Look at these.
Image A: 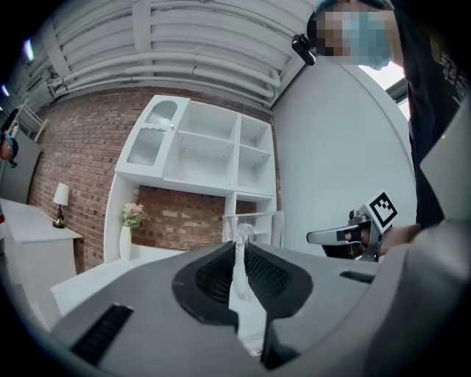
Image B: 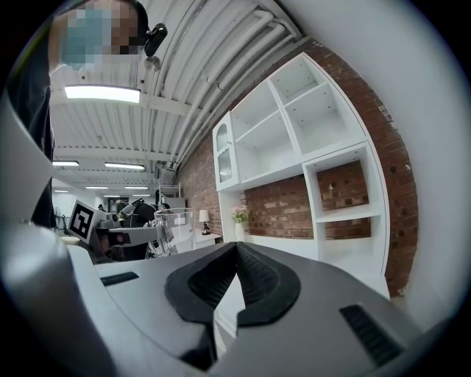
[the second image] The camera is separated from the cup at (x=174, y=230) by 0.173 m.
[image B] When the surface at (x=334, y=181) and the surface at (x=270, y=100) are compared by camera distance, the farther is the surface at (x=270, y=100).
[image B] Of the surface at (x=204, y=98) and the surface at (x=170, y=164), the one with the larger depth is the surface at (x=170, y=164).
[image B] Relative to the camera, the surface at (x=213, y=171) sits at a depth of 1.705 m.
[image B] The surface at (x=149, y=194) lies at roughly 4.270 m from the camera.
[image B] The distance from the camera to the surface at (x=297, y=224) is 0.733 m.
